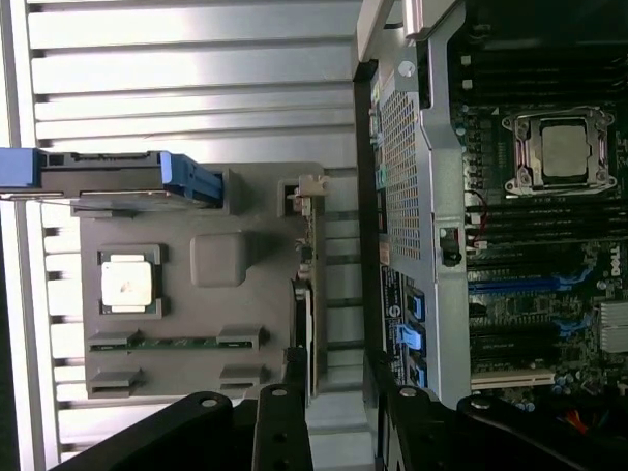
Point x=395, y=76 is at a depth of 21.7 cm.
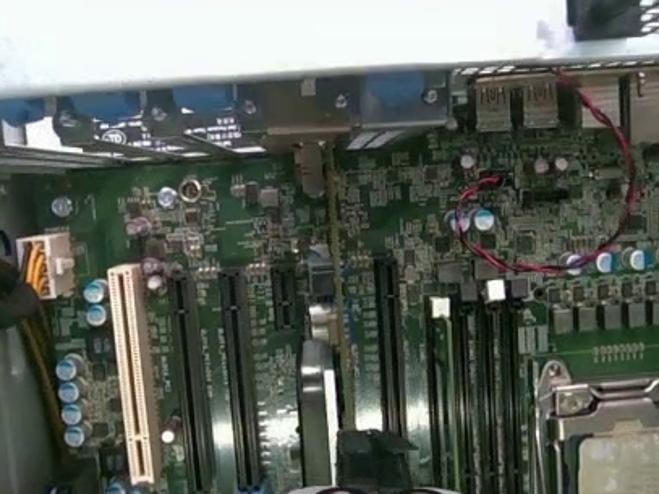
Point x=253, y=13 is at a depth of 10.2 cm.
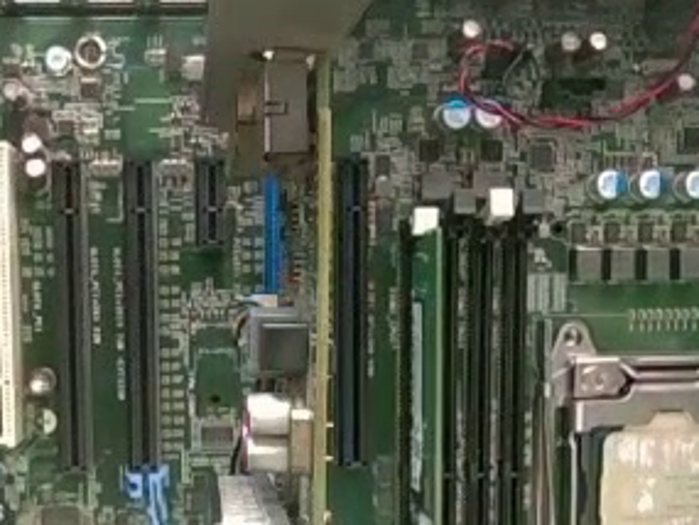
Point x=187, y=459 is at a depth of 28.0 cm.
